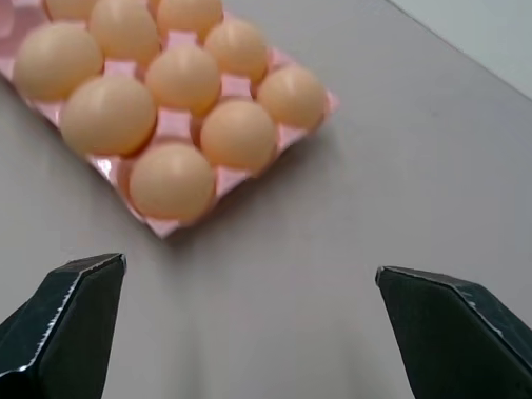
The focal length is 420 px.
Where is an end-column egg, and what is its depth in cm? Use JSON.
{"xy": [297, 84], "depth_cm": 23.2}
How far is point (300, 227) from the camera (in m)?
0.22
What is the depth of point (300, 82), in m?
0.23
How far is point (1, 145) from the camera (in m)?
0.24
